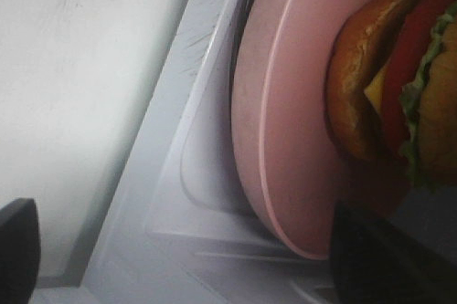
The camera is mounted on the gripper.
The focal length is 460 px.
Operator: From fingertips to the orange-brown bun near (365,42), what's the distance, in m?
Robot: 0.174 metres
Operator: To point the jaws dead-on at the burger, how much should they move horizontally and vertically in the gripper's frame, in m?
Robot: right by 0.110 metres, up by 0.004 metres
Operator: What is the projected distance from the fingertips to the burger along the approach direction, in m?
Robot: 0.117 metres
